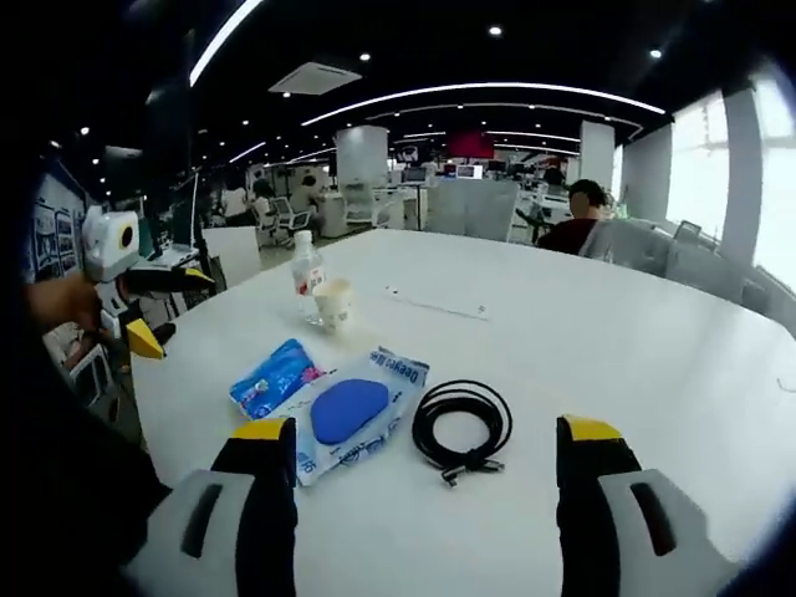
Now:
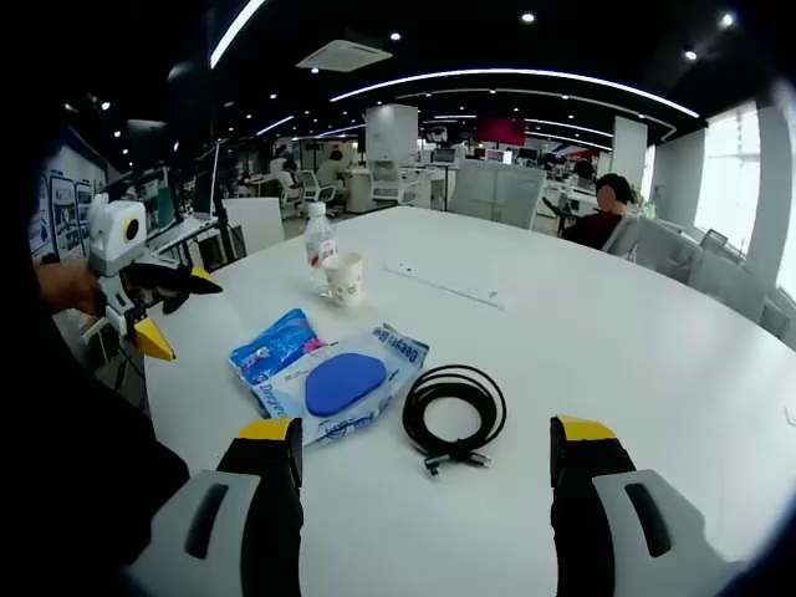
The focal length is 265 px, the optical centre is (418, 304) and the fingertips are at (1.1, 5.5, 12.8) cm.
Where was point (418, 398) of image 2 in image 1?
[425, 415]
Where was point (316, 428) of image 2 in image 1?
[328, 456]
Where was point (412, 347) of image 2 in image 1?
[411, 368]
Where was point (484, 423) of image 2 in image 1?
[492, 432]
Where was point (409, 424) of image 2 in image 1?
[421, 441]
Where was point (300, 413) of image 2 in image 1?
[308, 442]
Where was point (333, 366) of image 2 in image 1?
[336, 393]
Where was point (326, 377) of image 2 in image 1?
[331, 405]
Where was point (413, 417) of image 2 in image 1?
[424, 434]
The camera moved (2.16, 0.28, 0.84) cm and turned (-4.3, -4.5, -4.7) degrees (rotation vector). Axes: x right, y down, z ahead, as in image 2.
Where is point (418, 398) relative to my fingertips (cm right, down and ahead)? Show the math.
Match in image 1: (425, 415)
Lens distortion: small
Corrected for the turn = (425, 415) rotated by (4.3, 4.5, 4.7) degrees = (437, 394)
Disparity in x = 437 − 418 = 19 px
Pixels from centre = 437 − 418 = 19 px
Depth = (focal length × move right − pixels from centre × move ahead) / disparity = (265 × 2.16 − 19 × 0.84) / 19 = (572.4 − 15.96) / 19 = 556.44 / 19 = 29.3 cm
Right of the camera ≈ 0.0 cm
Down from the camera ≈ 11.0 cm
From the fingertips = (right, down, depth) − fingertips = (0.0, 11.0, 29.3) − (1.1, 5.5, 12.8) = (-1.1, 5.5, 16.5) cm
Between the fingers? no
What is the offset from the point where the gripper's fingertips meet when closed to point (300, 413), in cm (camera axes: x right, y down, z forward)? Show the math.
Match in image 1: (308, 442)
Lens distortion: too large to triangulate
Depth ≈ 26.4 cm
Right of the camera ≈ -13.6 cm
Down from the camera ≈ 12.6 cm
From the fingertips = (right, down, depth) − fingertips = (-13.6, 12.6, 26.4) − (1.1, 5.5, 12.8) = (-14.7, 7.1, 13.6) cm
Between the fingers? no
